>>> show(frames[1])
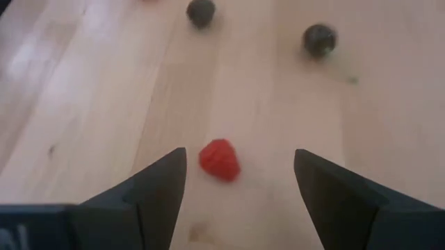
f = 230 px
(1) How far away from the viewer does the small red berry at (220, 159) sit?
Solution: 138 millimeters
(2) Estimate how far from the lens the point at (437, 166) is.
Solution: 141 millimeters
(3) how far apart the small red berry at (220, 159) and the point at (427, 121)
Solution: 148 millimeters
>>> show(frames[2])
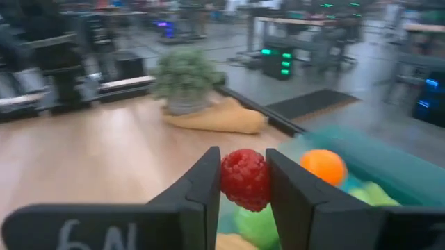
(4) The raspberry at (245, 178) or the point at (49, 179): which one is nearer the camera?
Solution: the raspberry at (245, 178)
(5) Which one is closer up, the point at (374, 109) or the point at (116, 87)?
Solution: the point at (116, 87)
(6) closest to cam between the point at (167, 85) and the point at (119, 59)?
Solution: the point at (167, 85)
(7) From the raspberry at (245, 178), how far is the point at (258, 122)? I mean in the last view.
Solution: 345 millimeters
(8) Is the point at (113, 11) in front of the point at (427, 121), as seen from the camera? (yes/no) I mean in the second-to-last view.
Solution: no
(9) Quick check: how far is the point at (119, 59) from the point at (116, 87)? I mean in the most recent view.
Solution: 1979 millimeters
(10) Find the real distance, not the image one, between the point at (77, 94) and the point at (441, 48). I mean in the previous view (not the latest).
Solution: 303 millimeters
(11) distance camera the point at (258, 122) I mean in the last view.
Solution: 432 millimeters
